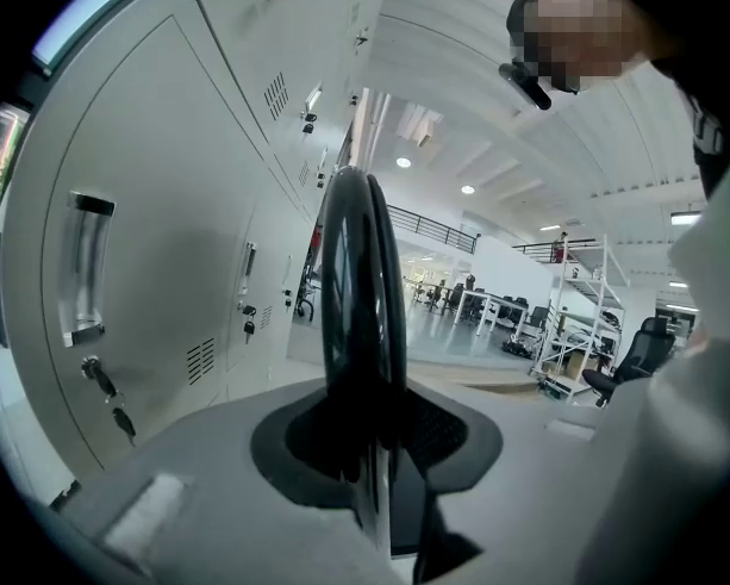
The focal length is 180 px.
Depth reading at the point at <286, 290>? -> Roughly 62 centimetres from the viewpoint.
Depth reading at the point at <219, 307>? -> Roughly 26 centimetres from the viewpoint.
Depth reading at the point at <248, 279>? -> Roughly 34 centimetres from the viewpoint.
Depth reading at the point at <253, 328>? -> Roughly 33 centimetres from the viewpoint.
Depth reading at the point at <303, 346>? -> Roughly 136 centimetres from the viewpoint.
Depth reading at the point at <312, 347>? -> Roughly 137 centimetres from the viewpoint.
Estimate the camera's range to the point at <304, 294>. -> 155 centimetres, roughly.
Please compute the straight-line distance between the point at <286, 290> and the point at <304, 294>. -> About 97 centimetres.
